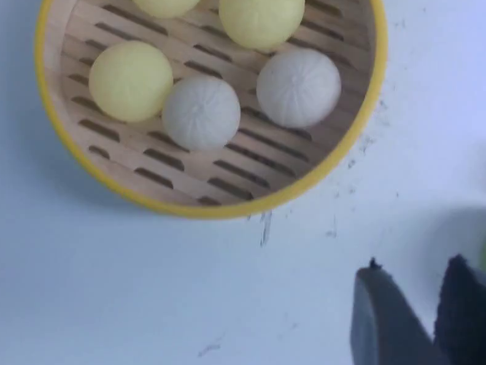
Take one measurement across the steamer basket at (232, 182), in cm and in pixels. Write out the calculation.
Physical size ~ 21.9 cm
Edge pixels: (38, 80), (381, 80)
Size in the image = 381 - 38 = 343 px
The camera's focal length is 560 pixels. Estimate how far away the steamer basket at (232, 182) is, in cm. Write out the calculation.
Depth = focal length * physical size / size in the image = 560 * 21.9 / 343 = 35.8 cm
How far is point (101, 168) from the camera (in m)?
0.367
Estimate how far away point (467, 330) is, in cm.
9.5
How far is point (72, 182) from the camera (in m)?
0.432
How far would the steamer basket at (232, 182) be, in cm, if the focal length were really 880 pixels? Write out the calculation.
Depth = focal length * physical size / size in the image = 880 * 21.9 / 343 = 56.2 cm
